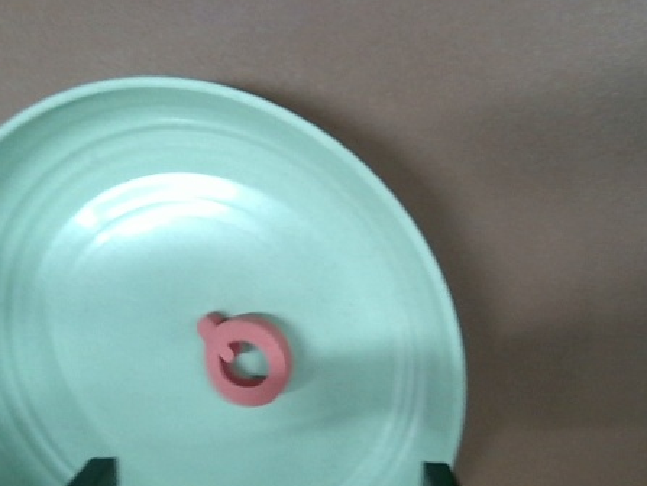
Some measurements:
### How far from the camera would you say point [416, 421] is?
18.9 centimeters

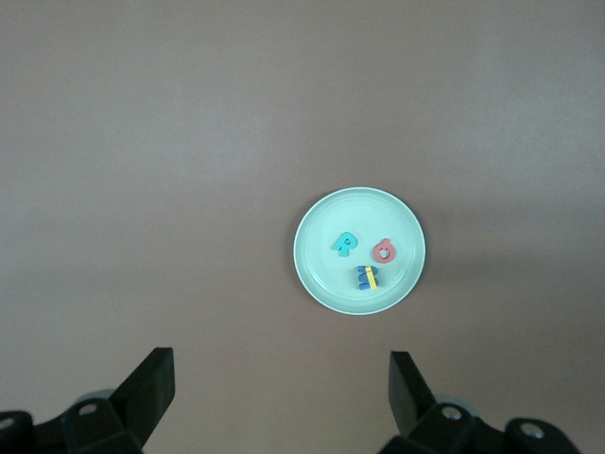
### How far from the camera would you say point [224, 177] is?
57.7 centimeters

